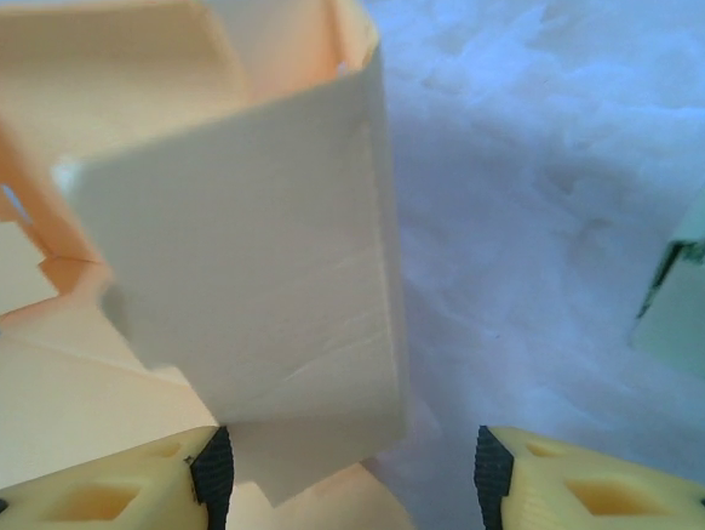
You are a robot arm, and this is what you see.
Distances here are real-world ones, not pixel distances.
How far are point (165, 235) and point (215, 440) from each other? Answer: 0.041m
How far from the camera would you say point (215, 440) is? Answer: 0.084m
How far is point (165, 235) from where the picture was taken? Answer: 0.063m
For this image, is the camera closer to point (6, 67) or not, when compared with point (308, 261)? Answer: no
